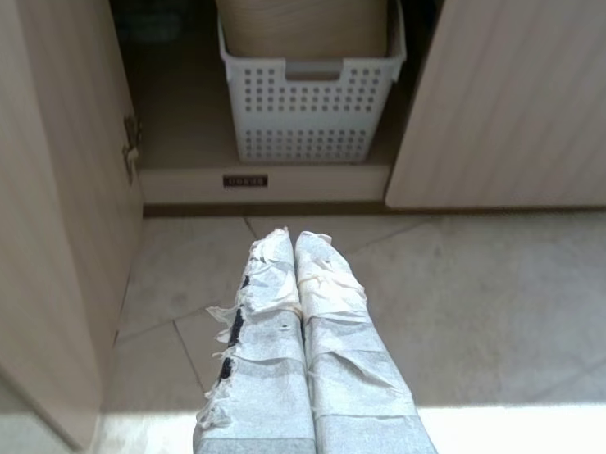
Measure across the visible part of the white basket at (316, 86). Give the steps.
Actual span ≈ 24.4 cm
Endpoints: (230, 100), (399, 73)
Apparent span = √((399 − 230)² + (100 − 73)²) = 171 px
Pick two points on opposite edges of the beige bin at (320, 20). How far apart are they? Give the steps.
Actual span ≈ 23.2 cm
Endpoints: (221, 20), (386, 20)
Apparent span = 386 − 221 = 165 px
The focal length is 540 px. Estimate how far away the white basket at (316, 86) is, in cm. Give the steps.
Distance = focal length × actual span ÷ apparent span = 540 × 24.4 ÷ 171 = 77.1 cm
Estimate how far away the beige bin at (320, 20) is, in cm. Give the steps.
Distance = focal length × actual span ÷ apparent span = 540 × 23.2 ÷ 165 = 75.9 cm
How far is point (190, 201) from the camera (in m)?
0.890
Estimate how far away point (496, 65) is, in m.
0.656
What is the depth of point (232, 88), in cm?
77.7
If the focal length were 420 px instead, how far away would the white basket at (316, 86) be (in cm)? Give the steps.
Distance = focal length × actual span ÷ apparent span = 420 × 24.4 ÷ 171 = 59.9 cm
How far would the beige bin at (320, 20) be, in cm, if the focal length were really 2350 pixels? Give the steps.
Distance = focal length × actual span ÷ apparent span = 2350 × 23.2 ÷ 165 = 330.4 cm
